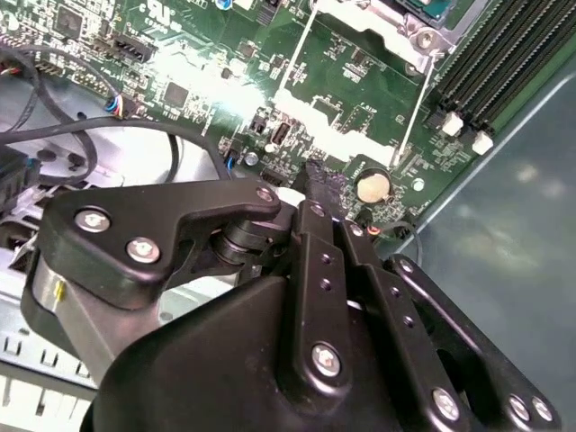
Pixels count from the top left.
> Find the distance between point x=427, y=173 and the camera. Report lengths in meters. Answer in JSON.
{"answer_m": 0.211}
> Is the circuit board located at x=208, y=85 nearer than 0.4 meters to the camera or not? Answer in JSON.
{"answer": true}
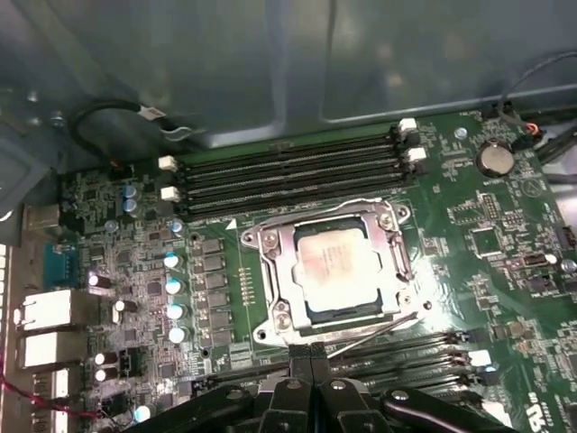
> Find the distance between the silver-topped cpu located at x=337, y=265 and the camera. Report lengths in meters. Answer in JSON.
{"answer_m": 0.200}
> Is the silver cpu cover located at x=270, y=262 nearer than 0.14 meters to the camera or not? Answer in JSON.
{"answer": false}
